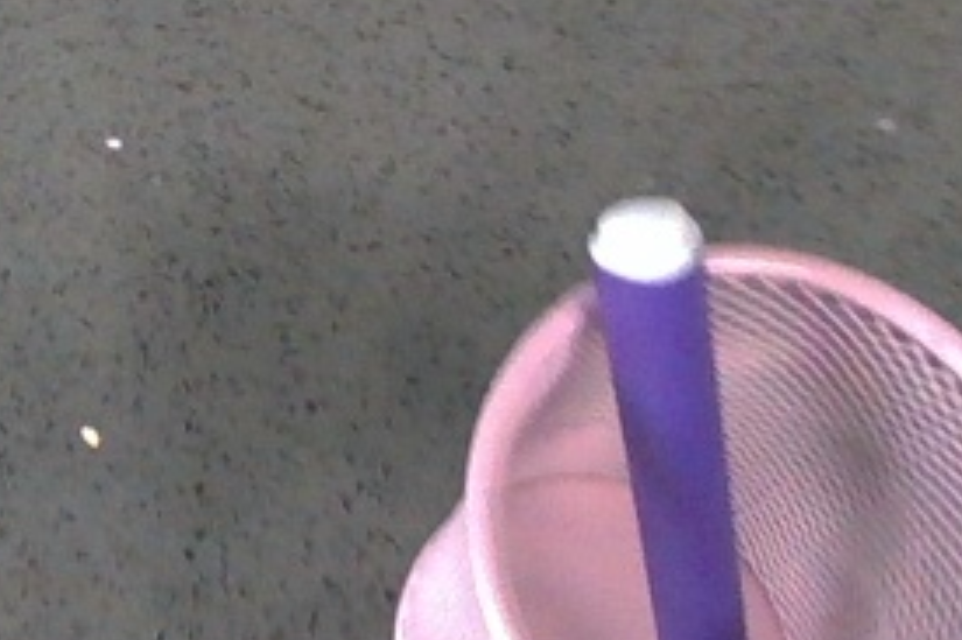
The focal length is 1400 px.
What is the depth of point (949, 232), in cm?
33.8
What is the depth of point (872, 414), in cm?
22.4
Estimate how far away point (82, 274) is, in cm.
31.1
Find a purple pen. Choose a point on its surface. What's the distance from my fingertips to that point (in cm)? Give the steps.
Where the fingertips would meet: at (406, 608), depth ≈ 10.2 cm
Purple pen: at (645, 250), depth ≈ 18.6 cm
Forward = object depth − fingertip depth = 18.6 − 10.2 = 8.4 cm
Right of the fingertips ≈ 3.9 cm
Down from the fingertips ≈ -3.0 cm
Straight-line distance = √(forward² + right² + down²) = √(8.4² + 3.9² + (-3.0)²) = 9.7 cm
